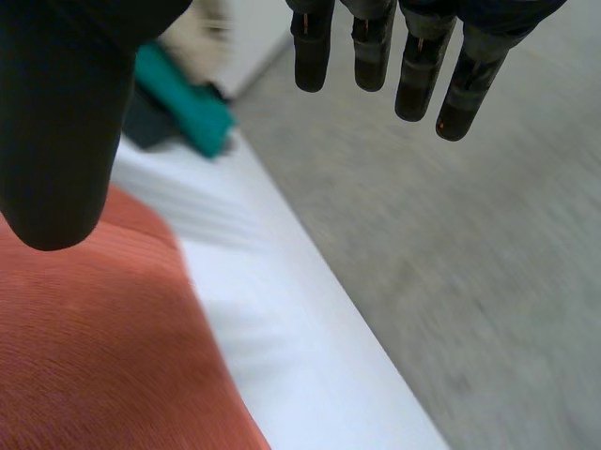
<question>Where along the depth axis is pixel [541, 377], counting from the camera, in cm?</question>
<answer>51.0 cm</answer>
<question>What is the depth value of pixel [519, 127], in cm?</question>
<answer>58.7 cm</answer>
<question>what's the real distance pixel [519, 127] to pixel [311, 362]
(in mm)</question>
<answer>493 mm</answer>
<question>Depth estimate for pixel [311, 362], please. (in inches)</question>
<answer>15.8 in</answer>
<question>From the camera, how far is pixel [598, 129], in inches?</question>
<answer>21.0 in</answer>
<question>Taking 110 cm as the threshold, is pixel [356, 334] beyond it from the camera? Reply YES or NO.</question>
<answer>NO</answer>
